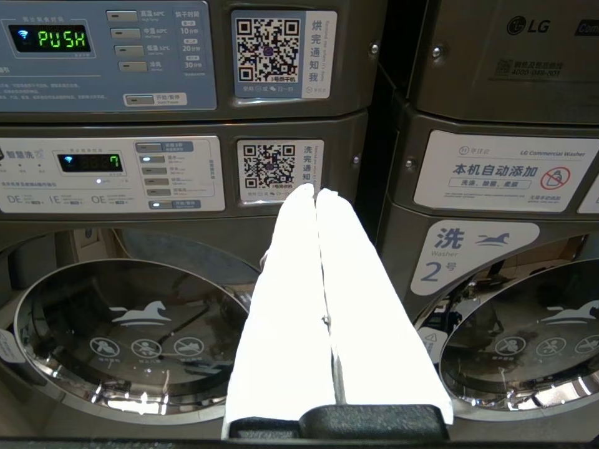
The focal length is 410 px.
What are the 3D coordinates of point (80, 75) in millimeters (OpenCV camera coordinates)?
(-216, -147, 396)

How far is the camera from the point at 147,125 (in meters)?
0.440

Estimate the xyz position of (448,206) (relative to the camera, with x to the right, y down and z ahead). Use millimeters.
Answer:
(190, -23, 538)

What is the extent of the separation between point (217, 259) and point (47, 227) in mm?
224

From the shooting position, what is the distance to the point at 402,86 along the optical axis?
49.5 cm

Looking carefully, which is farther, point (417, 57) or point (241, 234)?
point (241, 234)

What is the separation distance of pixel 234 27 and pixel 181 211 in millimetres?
227

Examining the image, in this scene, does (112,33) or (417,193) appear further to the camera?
(417,193)

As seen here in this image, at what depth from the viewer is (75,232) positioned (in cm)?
53.8

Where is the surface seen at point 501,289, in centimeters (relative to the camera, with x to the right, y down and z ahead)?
(31.2, 10.0, 65.2)

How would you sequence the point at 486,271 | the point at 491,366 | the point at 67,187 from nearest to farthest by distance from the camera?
the point at 67,187
the point at 486,271
the point at 491,366

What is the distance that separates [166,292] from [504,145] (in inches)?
20.13

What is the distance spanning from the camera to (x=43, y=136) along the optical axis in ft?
1.426

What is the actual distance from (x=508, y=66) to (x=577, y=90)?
0.081 m

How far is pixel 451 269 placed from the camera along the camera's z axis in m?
0.612

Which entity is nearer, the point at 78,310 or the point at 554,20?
the point at 554,20

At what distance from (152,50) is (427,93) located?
292mm

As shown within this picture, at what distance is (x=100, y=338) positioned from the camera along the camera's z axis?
701 millimetres

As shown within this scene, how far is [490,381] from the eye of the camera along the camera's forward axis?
0.845m

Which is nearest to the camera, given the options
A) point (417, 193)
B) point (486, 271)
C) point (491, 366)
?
point (417, 193)

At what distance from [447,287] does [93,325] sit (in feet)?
1.906

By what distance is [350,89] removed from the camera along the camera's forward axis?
44.6cm

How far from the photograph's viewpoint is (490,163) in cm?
49.7
